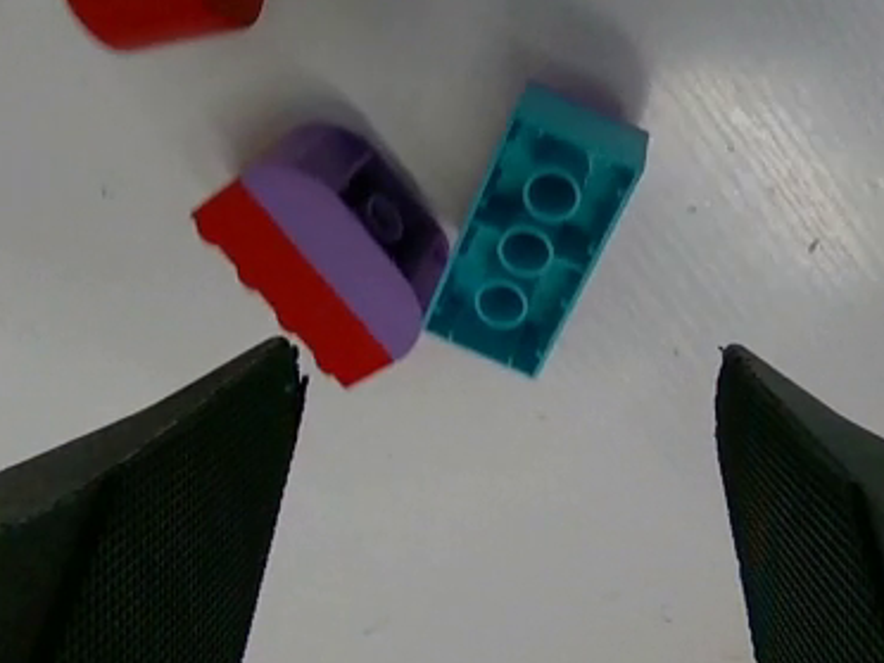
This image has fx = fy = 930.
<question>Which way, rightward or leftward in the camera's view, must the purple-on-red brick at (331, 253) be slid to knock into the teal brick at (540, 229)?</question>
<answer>Rightward</answer>
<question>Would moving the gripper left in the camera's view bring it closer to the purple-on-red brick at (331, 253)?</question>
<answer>Yes</answer>
